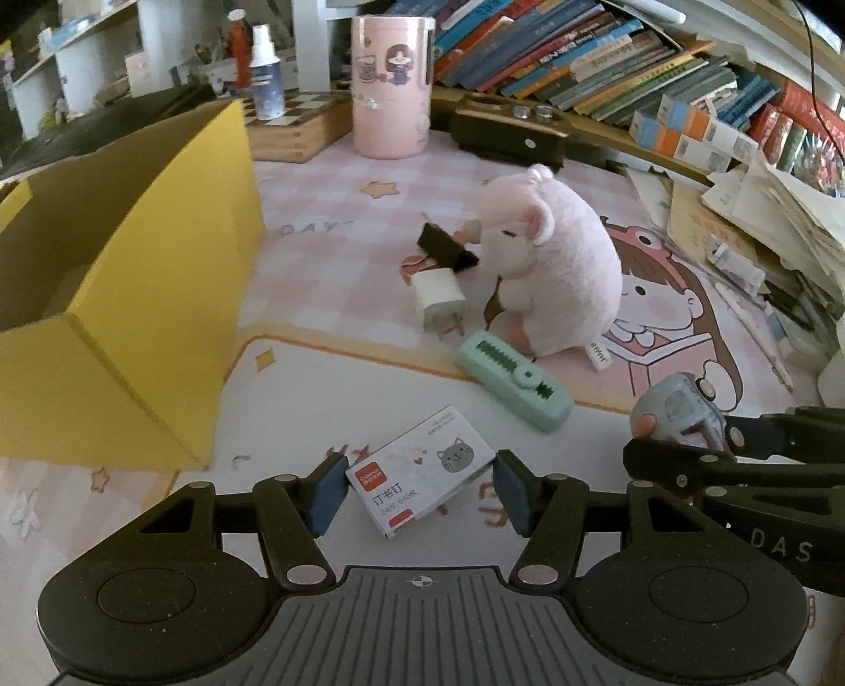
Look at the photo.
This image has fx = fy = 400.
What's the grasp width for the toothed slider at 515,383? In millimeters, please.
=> About 27 millimeters
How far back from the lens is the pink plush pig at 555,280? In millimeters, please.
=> About 189 millimeters
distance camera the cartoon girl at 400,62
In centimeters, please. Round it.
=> About 29 centimeters
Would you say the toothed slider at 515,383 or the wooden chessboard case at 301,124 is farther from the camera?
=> The wooden chessboard case
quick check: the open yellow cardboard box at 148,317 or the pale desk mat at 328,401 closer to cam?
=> The open yellow cardboard box
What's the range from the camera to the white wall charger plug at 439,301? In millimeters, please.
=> About 220 millimeters
